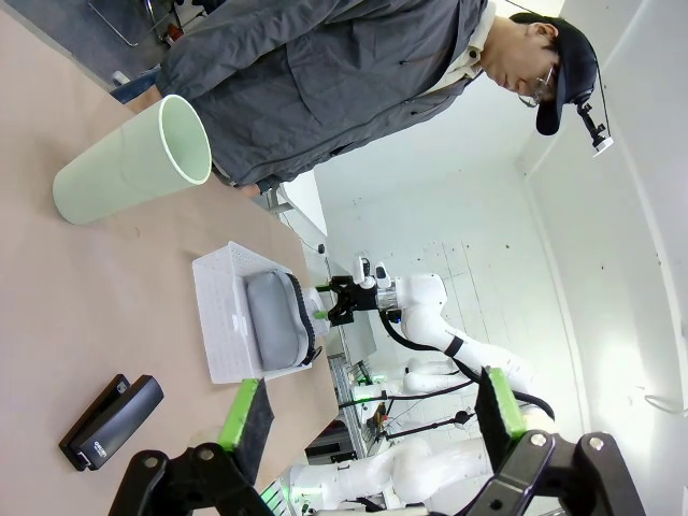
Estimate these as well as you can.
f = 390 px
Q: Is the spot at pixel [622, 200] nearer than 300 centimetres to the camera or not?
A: Yes.
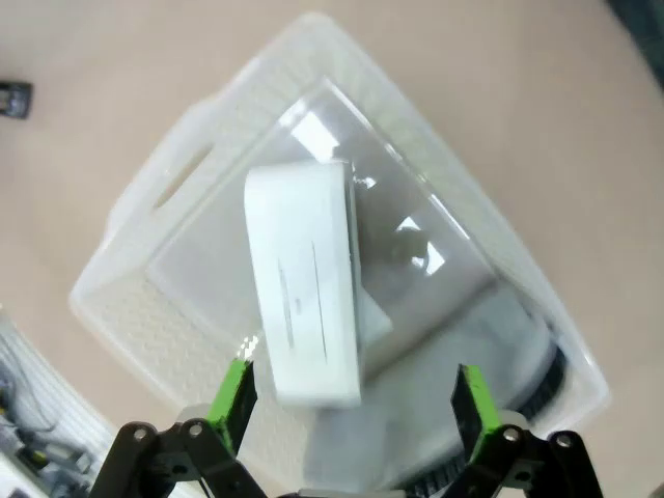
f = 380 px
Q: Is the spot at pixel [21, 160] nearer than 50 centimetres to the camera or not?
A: Yes.
